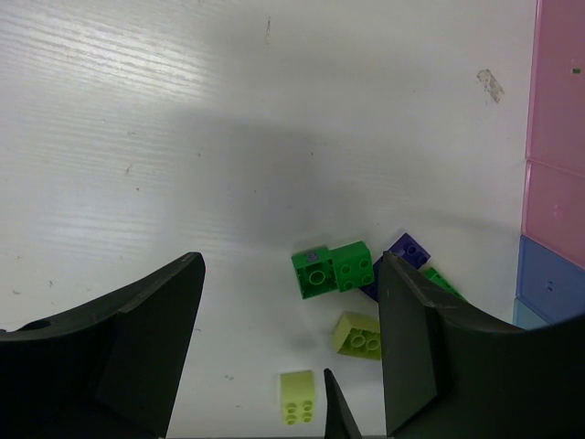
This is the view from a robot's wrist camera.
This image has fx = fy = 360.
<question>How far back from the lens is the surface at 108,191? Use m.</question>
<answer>Approx. 0.254 metres.</answer>
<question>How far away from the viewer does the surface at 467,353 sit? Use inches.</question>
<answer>Approx. 2.6 inches.</answer>
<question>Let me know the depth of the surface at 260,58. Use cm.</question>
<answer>Approx. 23.8 centimetres.</answer>
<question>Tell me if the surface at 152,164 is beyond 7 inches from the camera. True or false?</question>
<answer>True.</answer>
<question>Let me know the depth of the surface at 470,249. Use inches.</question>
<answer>Approx. 13.1 inches.</answer>
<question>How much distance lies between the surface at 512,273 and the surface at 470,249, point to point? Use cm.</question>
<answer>Approx. 6.3 centimetres.</answer>
